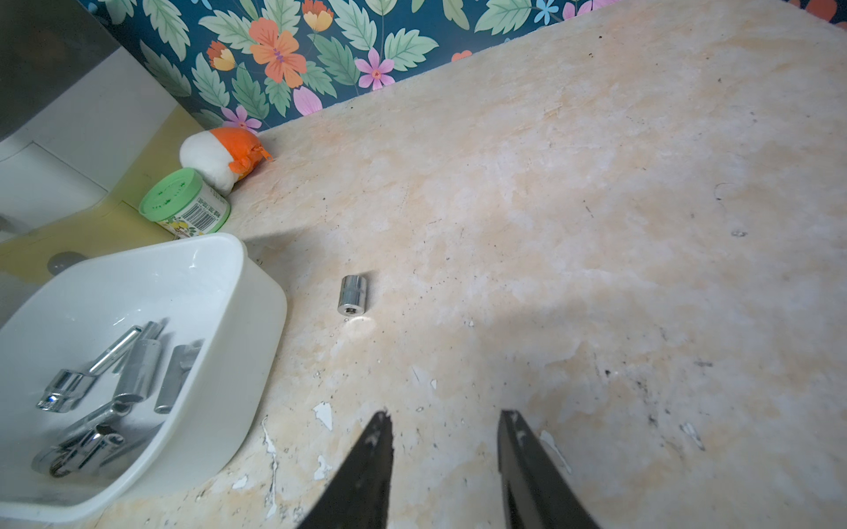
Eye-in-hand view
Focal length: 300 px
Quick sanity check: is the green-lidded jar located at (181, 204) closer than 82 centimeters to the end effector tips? Yes
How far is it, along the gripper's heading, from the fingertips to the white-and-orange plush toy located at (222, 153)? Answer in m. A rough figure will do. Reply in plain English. Measured along the approach axis, the fingertips are short of the white-and-orange plush toy located at (222, 153) by 0.31 meters.
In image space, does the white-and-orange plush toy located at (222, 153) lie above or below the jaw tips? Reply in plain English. In the photo, the white-and-orange plush toy located at (222, 153) is above the jaw tips.
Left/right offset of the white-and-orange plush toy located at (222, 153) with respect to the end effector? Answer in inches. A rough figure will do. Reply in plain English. Measured sideways from the fingers, the position of the white-and-orange plush toy located at (222, 153) is 10 inches left.
